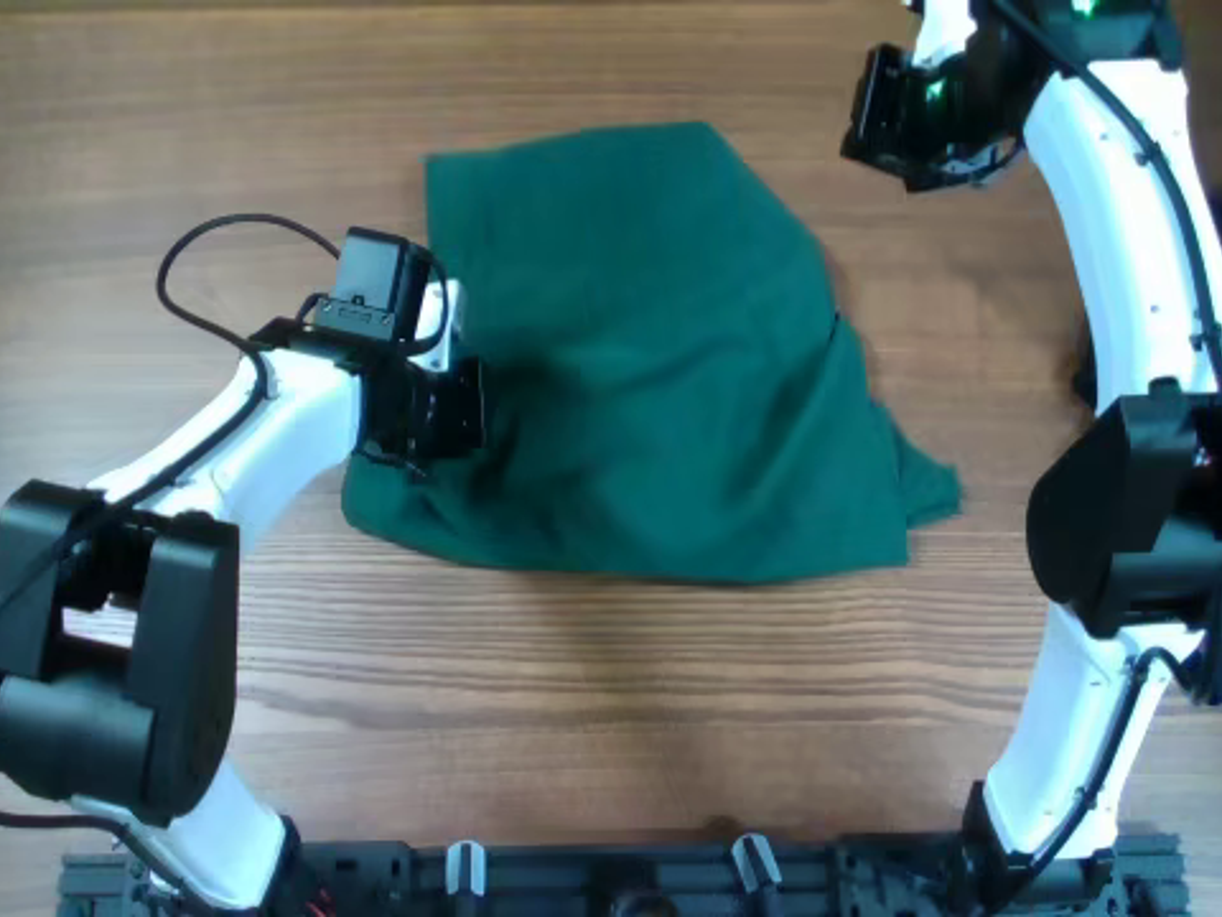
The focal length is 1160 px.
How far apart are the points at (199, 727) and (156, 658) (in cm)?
3.6
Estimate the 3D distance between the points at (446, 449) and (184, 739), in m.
0.381
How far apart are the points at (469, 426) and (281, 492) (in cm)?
25.3
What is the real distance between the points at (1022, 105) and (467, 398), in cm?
40.2
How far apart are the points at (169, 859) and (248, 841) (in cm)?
6.8
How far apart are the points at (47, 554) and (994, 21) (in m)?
0.507
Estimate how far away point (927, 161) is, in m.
0.746
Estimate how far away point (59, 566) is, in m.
0.459
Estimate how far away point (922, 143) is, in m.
0.728
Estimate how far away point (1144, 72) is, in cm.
55.4
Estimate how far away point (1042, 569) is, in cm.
56.6
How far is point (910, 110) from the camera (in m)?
0.725
